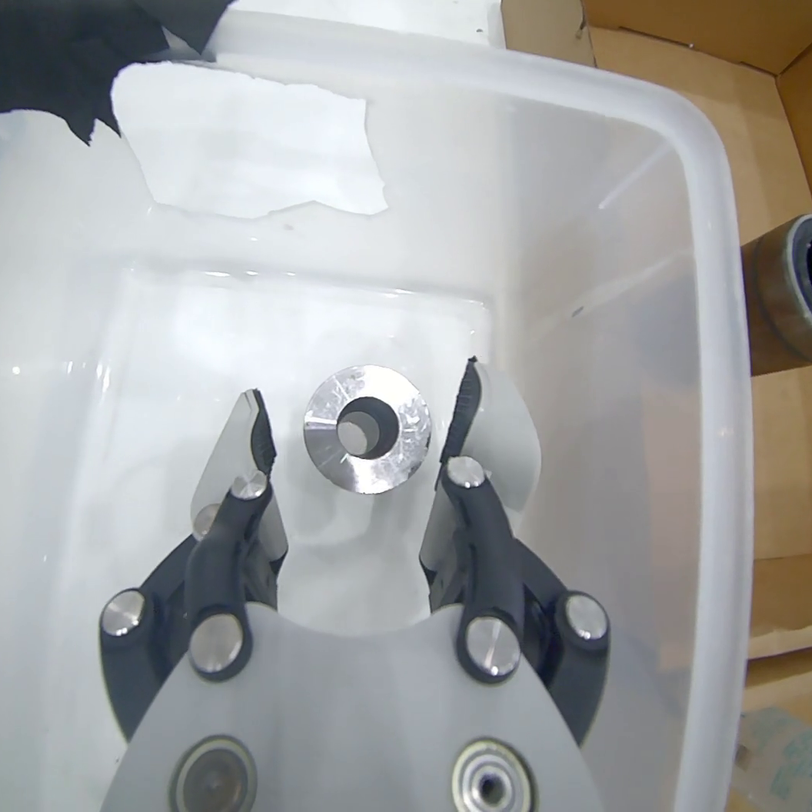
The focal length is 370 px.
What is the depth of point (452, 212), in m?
0.121
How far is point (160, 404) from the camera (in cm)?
15.5
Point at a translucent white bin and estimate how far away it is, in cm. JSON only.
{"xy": [78, 334], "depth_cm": 15.2}
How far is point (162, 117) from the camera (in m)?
0.093
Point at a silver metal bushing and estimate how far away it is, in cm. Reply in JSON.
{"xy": [368, 424], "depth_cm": 11.4}
